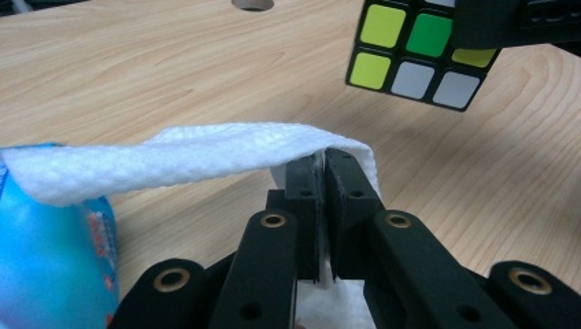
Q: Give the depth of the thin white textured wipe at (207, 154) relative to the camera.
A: 10.3 centimetres
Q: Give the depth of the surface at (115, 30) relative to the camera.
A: 28.1 centimetres
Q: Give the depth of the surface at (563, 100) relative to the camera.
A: 28.0 centimetres
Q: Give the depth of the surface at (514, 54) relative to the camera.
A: 32.9 centimetres
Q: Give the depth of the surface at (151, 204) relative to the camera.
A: 17.0 centimetres
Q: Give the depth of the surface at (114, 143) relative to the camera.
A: 19.6 centimetres
